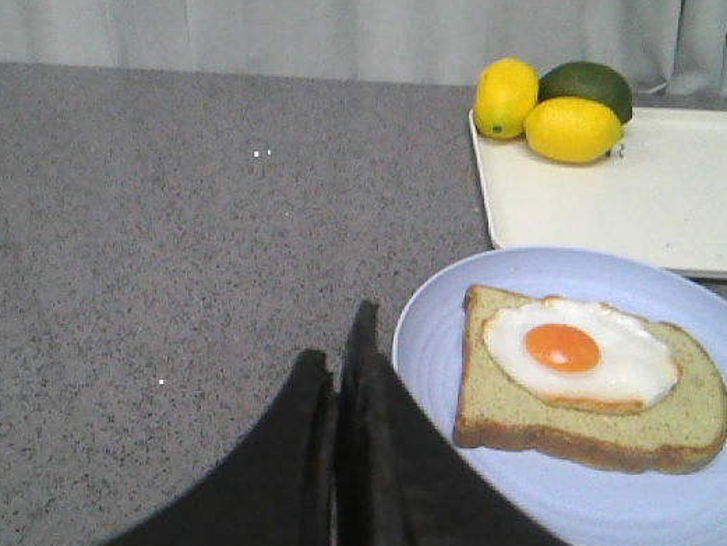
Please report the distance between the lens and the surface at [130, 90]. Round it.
The surface at [130, 90] sits about 0.73 m away.

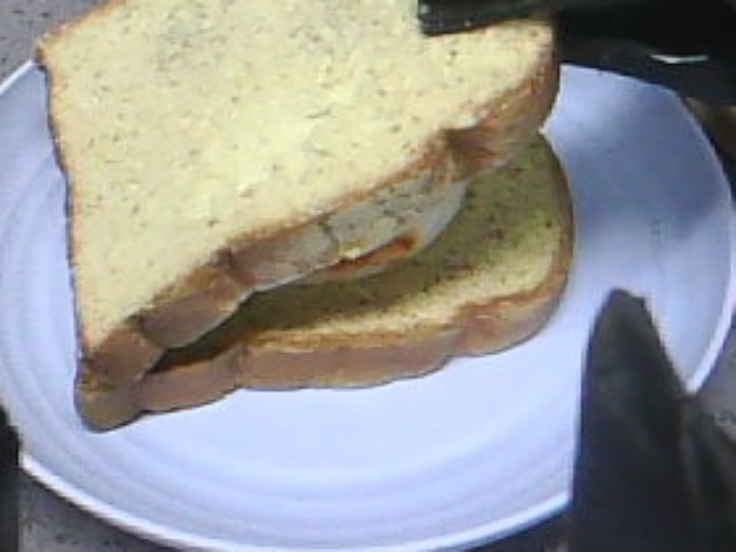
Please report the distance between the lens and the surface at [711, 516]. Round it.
The surface at [711, 516] sits about 0.09 m away.

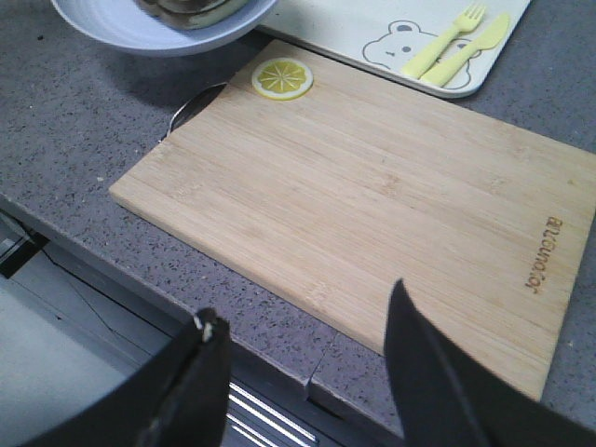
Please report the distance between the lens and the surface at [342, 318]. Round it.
The surface at [342, 318] sits about 0.30 m away.

